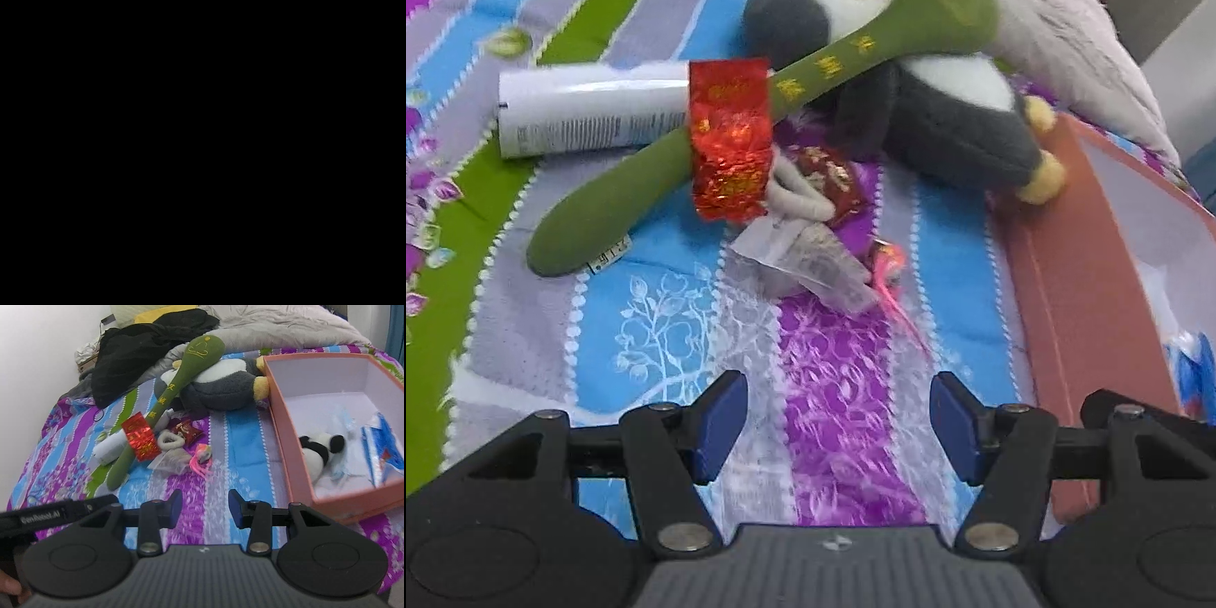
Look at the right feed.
Input: The red foil packet at [730, 138]: how long (metres)?
Output: My estimate is 0.10 m.
Input: Hey, which is nearer the camera, the white tube at [592, 108] or the long green plush spoon at [814, 76]?
Output: The nearer one is the white tube.
Input: For this photo, is the red foil packet at [730, 138] or the orange box at [1070, 312] closer to the camera?
Output: The red foil packet is the nearer one.
Input: I'm wondering how far the orange box at [1070, 312] is from the striped bedspread at [675, 327]. Give it in metres.
Output: Around 0.29 m, point to point.
